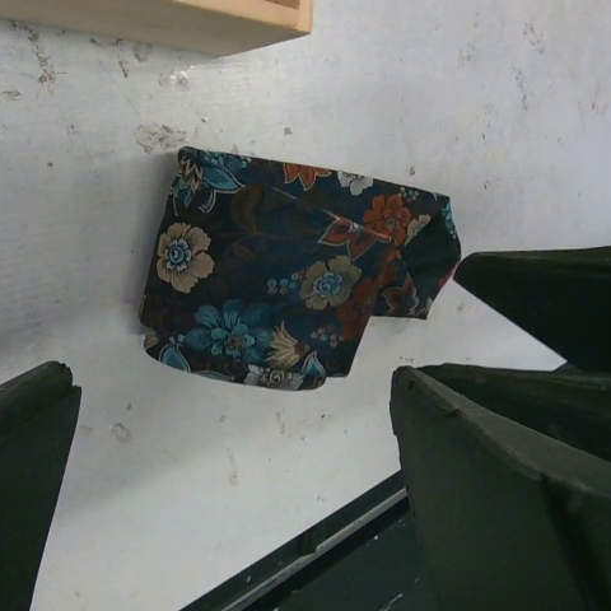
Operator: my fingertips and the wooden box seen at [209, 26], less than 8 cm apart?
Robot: no
